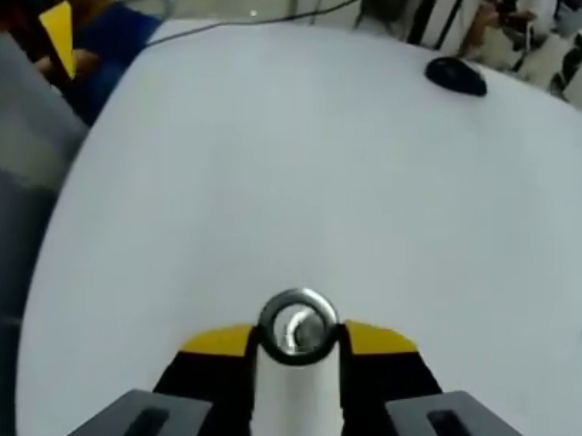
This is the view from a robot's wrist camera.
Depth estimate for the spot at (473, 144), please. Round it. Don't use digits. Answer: Thirty-one centimetres
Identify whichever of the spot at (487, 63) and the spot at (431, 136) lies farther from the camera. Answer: The spot at (487, 63)
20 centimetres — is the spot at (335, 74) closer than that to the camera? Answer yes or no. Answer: No
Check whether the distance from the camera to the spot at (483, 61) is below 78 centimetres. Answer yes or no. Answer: No
